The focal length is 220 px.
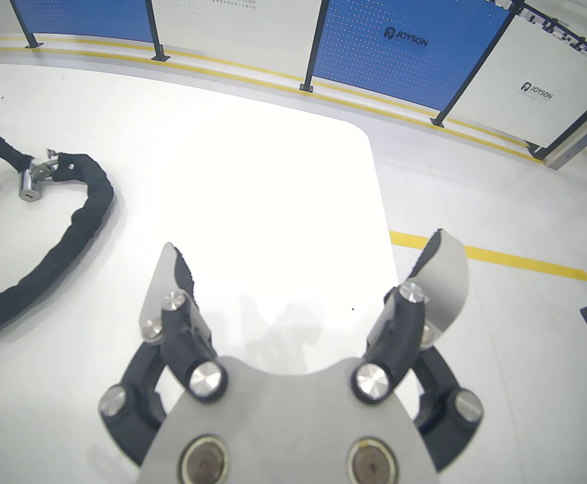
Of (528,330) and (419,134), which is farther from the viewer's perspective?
(419,134)

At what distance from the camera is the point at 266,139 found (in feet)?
1.157

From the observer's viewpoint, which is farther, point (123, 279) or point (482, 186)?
point (482, 186)

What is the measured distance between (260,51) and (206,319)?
2.535 meters

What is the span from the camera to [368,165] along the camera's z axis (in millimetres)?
367

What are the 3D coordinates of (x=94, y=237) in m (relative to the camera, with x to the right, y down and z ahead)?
(-0.203, 0.004, 0.215)

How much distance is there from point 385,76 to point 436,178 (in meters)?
1.139

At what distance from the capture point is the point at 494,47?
1.650 meters

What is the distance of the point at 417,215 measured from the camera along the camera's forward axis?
1.421 m

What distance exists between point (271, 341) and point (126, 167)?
275 millimetres

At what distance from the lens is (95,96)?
0.336 metres

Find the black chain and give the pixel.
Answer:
(87, 206)

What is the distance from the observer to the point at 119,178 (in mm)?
257

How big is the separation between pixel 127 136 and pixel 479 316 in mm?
1555

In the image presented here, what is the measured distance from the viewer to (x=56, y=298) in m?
0.179

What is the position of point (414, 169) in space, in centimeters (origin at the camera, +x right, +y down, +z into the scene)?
(95.9, -50.7, 170.7)

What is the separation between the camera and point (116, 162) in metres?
0.270
